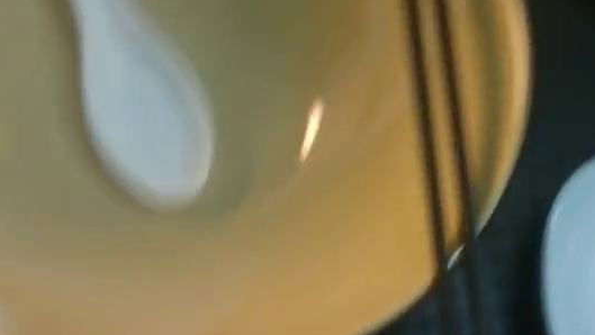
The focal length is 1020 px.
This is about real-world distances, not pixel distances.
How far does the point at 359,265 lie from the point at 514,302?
0.264ft

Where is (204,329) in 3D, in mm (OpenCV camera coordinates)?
(-29, 51, 329)

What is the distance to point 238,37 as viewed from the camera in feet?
1.31

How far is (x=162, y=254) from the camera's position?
37.5 centimetres

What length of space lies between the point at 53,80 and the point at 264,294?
12.1 cm

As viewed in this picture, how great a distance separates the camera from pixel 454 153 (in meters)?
0.33

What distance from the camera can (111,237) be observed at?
0.38 meters

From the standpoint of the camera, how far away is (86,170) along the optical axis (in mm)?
393

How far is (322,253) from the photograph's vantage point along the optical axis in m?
0.35

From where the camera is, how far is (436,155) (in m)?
0.33

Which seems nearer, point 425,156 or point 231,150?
point 425,156

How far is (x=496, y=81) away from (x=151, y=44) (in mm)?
143

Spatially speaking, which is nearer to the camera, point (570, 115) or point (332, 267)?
point (332, 267)

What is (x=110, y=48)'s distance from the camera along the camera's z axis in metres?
0.40

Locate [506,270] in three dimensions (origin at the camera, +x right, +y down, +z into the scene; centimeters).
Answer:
(7.9, 3.9, 38.1)

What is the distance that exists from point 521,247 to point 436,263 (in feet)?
0.29

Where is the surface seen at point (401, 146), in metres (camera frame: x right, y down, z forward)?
(0.035, -0.007, 0.345)

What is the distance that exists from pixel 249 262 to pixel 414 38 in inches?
3.84

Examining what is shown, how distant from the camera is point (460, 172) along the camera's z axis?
0.32 metres

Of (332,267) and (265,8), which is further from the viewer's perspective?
(265,8)

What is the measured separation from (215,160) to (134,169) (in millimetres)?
30
